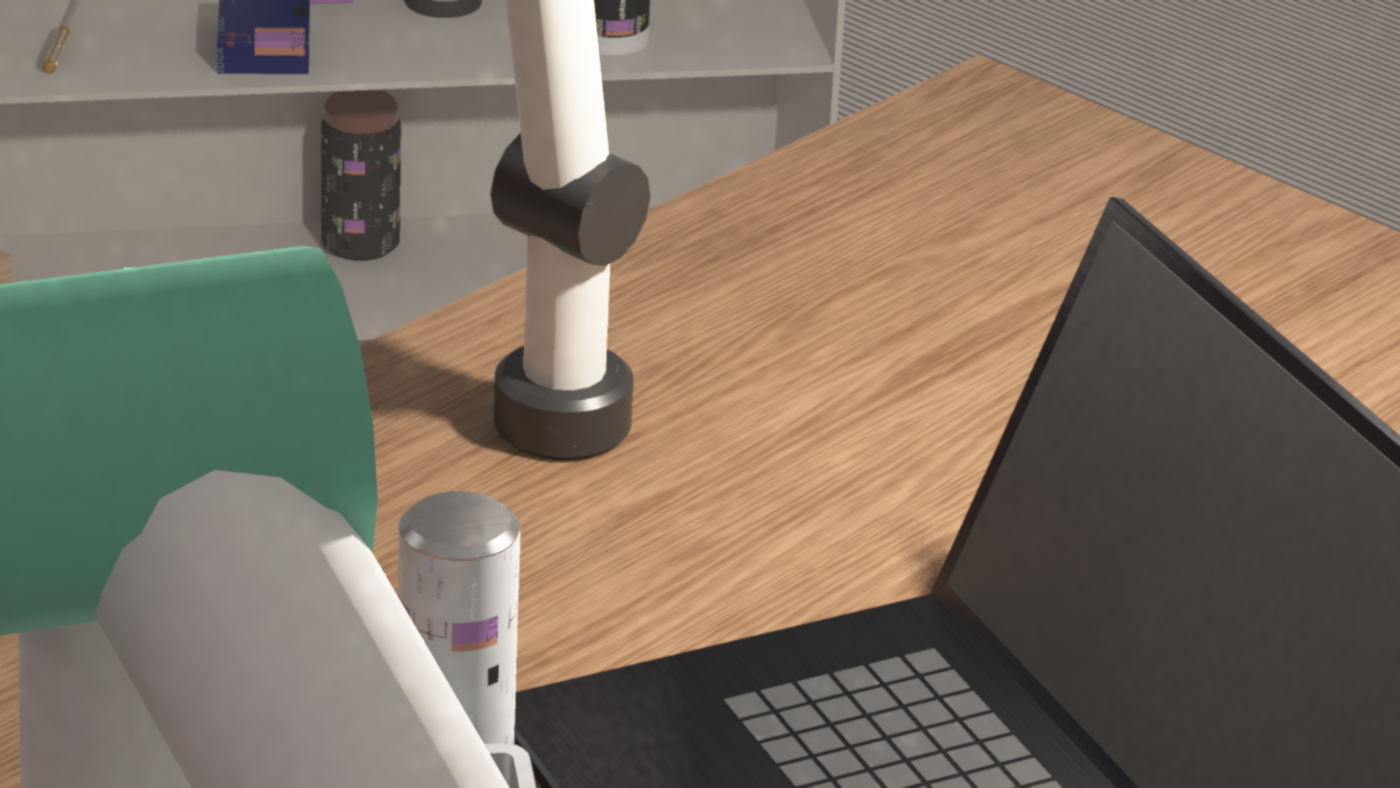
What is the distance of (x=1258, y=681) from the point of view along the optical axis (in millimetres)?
1784

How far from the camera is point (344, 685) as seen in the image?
1147mm

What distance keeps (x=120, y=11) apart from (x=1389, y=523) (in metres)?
1.74

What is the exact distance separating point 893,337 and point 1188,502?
40.7cm

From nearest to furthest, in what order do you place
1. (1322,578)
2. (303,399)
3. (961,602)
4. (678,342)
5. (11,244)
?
(303,399), (1322,578), (961,602), (678,342), (11,244)

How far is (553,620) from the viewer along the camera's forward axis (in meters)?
1.97

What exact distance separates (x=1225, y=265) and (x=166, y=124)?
4.265ft

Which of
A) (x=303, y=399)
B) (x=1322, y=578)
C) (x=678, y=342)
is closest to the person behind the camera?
(x=303, y=399)

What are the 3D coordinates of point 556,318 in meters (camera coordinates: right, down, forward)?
(-0.072, -0.038, 2.066)

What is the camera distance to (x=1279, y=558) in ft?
5.85

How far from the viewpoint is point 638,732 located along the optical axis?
1873 mm

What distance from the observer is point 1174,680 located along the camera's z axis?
1.83 m

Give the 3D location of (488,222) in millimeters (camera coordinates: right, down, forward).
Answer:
(-178, -144, 3454)

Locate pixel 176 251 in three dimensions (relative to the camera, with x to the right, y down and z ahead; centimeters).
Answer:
(-43.2, -11.8, 338.6)

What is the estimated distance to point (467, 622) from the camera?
1.79 m

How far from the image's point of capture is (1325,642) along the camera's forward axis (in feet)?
5.75

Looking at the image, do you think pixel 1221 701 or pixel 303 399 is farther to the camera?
pixel 1221 701

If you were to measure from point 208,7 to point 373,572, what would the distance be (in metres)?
2.14

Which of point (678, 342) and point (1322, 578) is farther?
point (678, 342)

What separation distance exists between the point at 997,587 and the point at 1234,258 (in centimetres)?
43.9

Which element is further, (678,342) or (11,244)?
(11,244)

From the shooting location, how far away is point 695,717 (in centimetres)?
188.5

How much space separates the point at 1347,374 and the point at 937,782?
1.543ft
